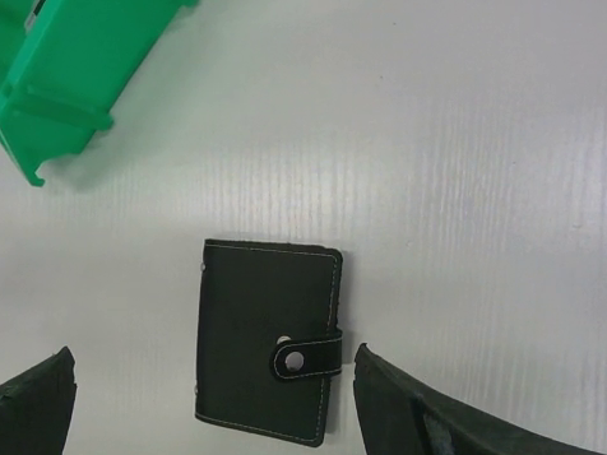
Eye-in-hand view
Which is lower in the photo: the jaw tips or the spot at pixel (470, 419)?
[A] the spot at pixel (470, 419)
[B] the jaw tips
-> A
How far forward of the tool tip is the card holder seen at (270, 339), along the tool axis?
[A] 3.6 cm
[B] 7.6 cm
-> B
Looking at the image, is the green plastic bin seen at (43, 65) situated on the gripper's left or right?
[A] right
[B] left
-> B
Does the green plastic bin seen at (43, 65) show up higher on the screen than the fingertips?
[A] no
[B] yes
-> B
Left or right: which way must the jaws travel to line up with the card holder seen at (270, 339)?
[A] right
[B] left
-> A
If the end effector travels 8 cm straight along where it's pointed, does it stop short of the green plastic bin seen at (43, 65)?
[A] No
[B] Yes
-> B
